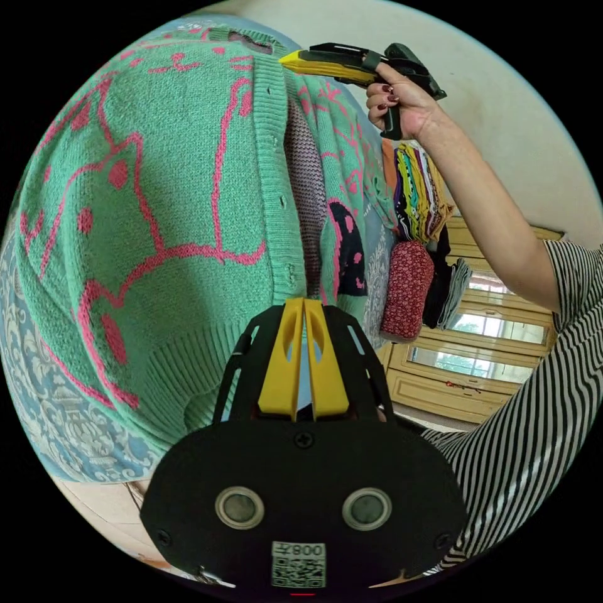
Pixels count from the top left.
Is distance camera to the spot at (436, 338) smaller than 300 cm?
yes
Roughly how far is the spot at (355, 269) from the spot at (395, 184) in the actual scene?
Straight line: 63.3 cm.
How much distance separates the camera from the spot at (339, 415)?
The spot at (339, 415) sits about 6.2 cm away.
